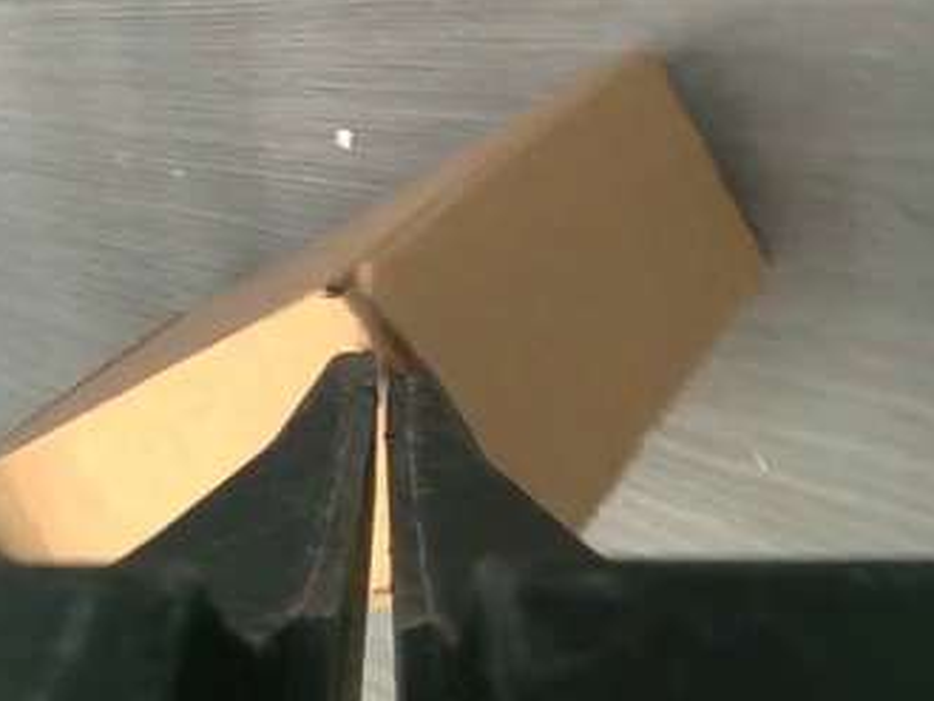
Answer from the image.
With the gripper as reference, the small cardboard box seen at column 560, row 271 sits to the right.
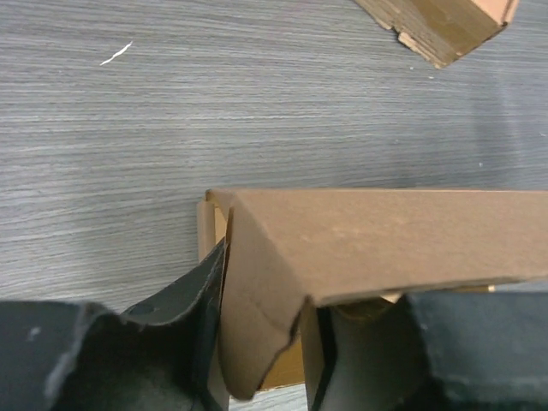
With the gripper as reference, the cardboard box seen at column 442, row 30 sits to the right.
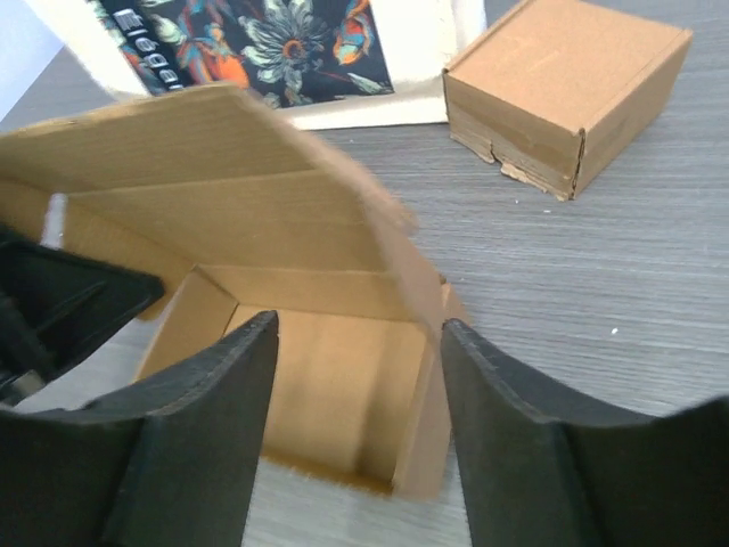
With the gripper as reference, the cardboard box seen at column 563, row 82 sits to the right.
